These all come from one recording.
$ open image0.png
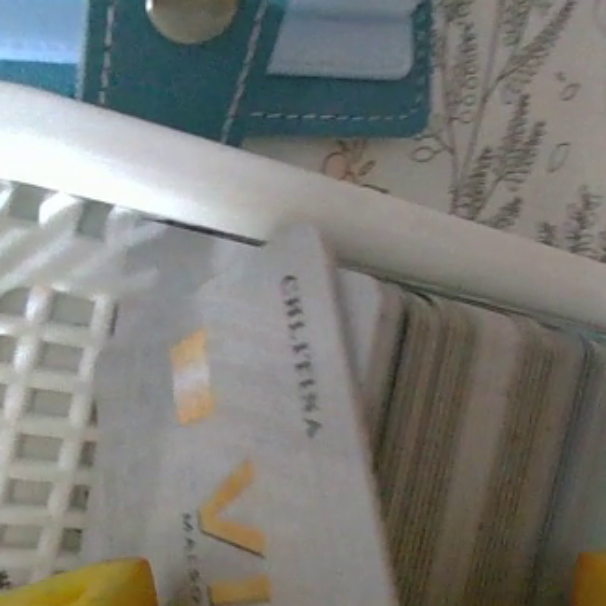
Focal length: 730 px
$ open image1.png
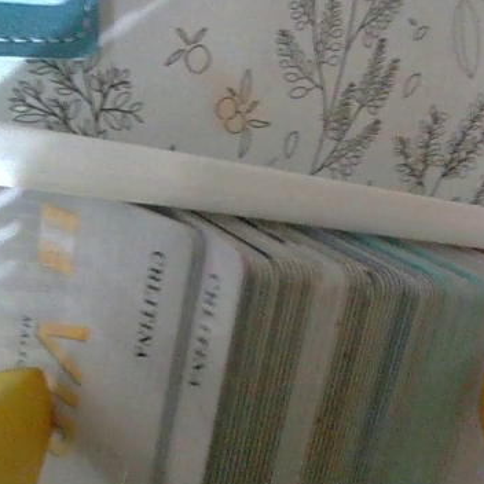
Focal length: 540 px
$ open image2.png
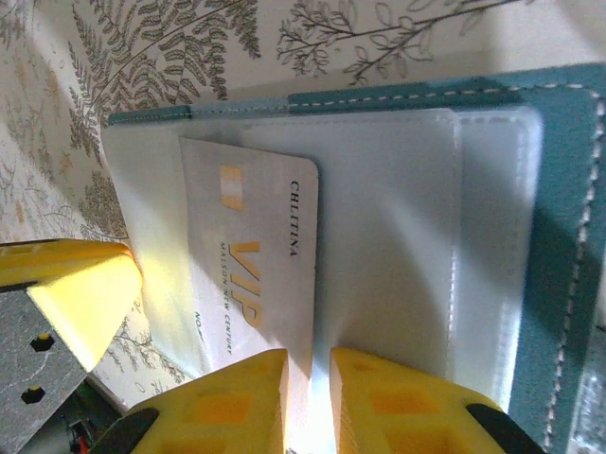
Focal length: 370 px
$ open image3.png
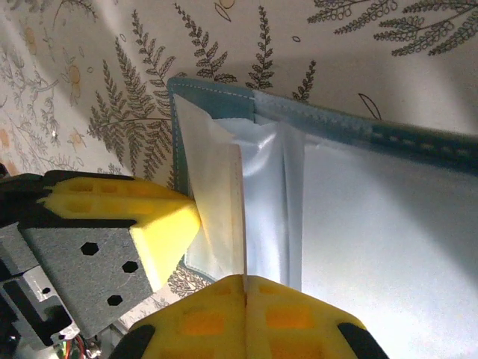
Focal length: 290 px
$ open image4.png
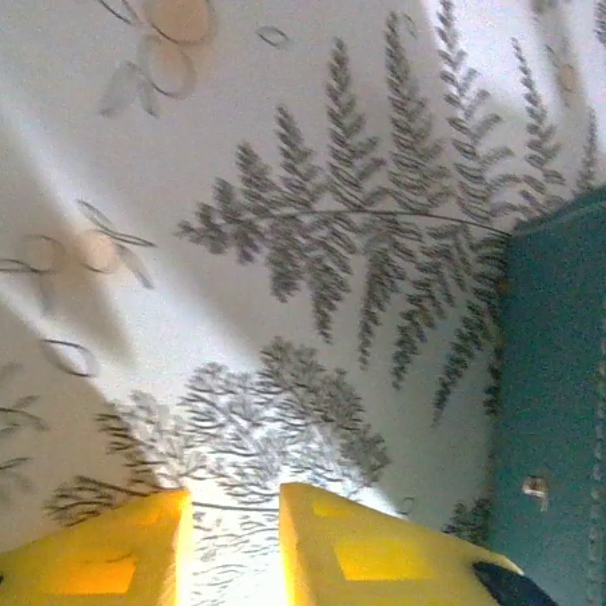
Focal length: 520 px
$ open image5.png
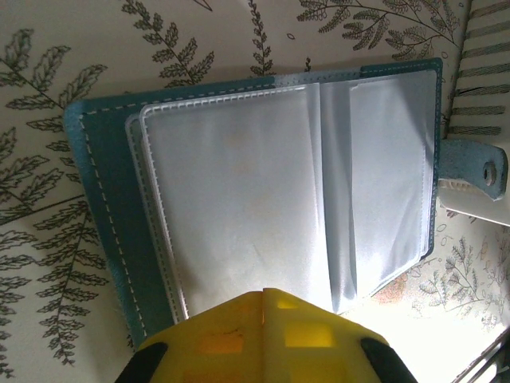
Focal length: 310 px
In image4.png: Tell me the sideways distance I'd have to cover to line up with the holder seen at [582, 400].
right 69 millimetres
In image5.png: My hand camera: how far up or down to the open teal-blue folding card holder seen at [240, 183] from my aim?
up 35 millimetres
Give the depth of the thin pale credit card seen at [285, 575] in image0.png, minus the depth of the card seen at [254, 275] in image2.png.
-27 millimetres
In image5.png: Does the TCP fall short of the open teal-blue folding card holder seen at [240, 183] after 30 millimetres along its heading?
no
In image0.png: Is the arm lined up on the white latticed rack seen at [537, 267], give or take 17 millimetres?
no
